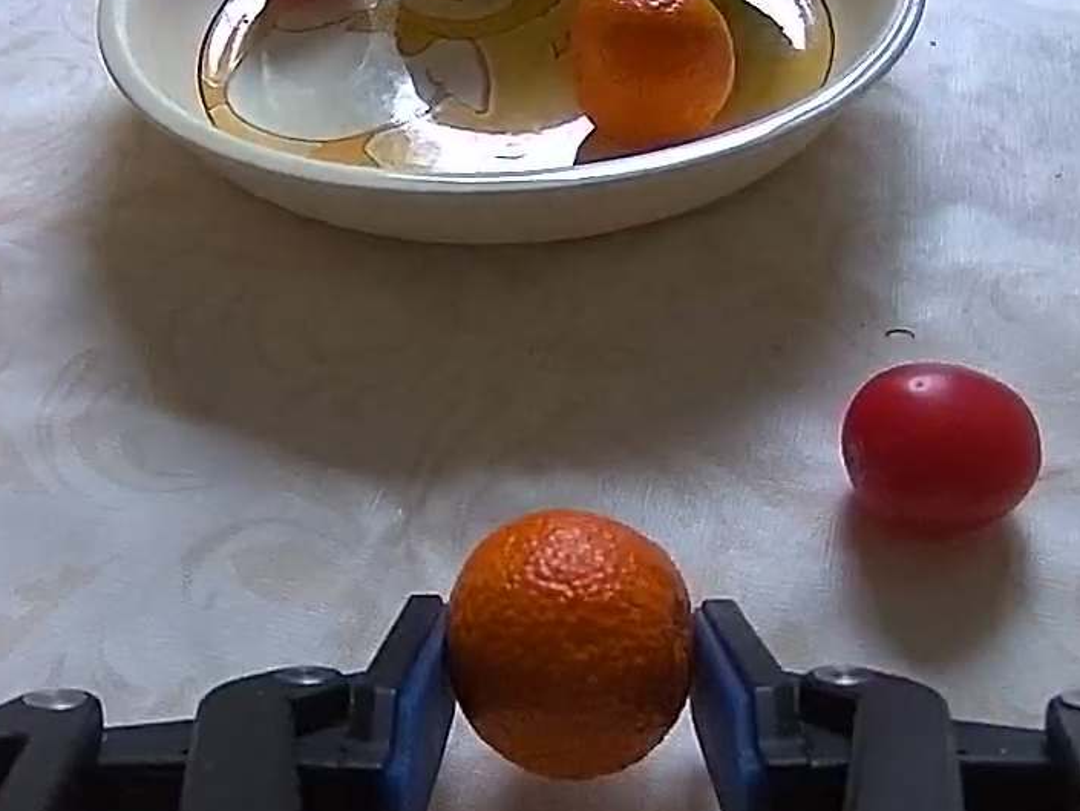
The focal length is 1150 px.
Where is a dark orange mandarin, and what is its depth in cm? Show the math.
Position in the image: (569, 618)
Endpoints: (569, 509), (569, 778)
Span in the image = 778 − 509 = 269 px
Real span ≈ 3.1 cm
Depth = focal length × real span / span in the image = 1150 × 3.1 / 269 = 13.3 cm
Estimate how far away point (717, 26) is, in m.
0.22
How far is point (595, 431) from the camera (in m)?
0.20
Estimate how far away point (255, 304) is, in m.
0.22
